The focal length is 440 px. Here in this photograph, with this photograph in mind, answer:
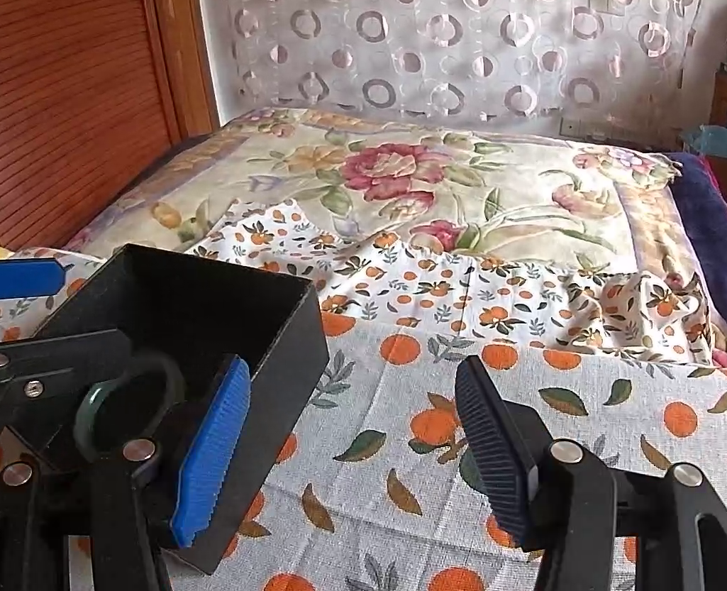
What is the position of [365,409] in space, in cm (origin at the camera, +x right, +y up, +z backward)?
(0.1, -5.5, -20.6)

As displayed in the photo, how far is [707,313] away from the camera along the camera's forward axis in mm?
546

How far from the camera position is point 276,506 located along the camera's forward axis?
0.557 feet

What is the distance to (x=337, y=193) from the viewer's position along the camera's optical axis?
95.9 centimetres

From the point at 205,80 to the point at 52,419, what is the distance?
2.231 metres

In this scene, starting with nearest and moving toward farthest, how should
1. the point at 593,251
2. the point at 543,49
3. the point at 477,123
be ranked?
the point at 593,251, the point at 543,49, the point at 477,123

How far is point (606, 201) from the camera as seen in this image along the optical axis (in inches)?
33.43

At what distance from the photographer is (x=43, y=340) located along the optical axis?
10.4 centimetres

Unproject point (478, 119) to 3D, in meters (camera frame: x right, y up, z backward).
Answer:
(0.531, 0.793, -1.833)

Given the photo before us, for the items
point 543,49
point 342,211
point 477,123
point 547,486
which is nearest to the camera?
point 547,486

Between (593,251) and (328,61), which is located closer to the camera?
(593,251)

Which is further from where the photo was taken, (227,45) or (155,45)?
(227,45)

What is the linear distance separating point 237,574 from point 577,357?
194 mm

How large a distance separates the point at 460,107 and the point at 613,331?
5.134ft

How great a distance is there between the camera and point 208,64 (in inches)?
77.17

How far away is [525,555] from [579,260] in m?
0.666

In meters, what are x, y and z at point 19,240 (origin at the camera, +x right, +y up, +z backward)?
(-0.767, 0.104, -0.748)

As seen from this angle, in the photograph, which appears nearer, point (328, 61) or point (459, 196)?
point (459, 196)

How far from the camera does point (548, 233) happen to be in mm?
777

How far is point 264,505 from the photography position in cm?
17.0

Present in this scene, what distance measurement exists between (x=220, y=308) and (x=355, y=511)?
0.122 m

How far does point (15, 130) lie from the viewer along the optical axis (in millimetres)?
675

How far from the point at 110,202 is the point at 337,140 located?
0.652 meters
